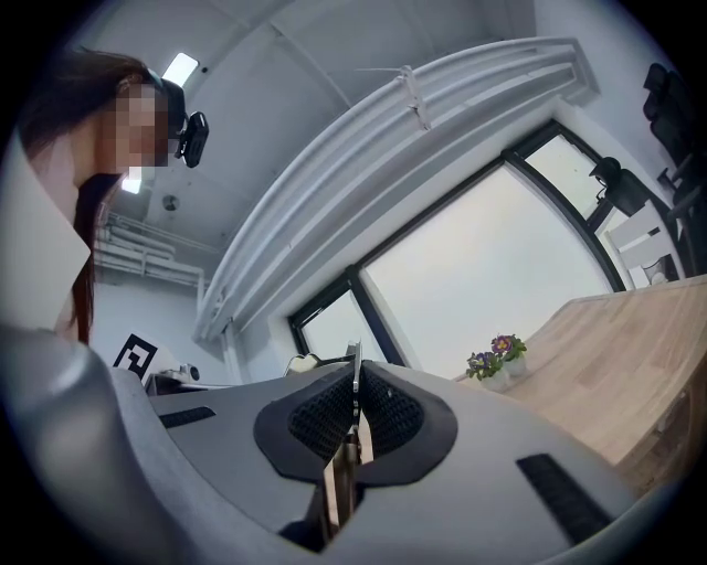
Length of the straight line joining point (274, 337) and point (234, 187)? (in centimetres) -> Looks like 187.8 centimeters.
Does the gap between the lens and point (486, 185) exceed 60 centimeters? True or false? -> true
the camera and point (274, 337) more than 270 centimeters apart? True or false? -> false
